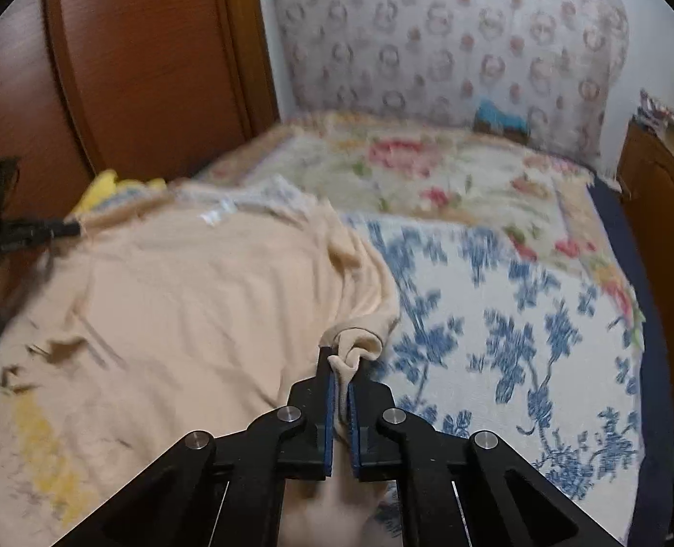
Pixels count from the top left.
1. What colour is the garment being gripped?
Pale peach
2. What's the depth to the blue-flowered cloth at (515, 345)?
approx. 146 mm
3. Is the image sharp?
No, much of the image looks soft and blurry.
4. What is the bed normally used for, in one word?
Sleeping
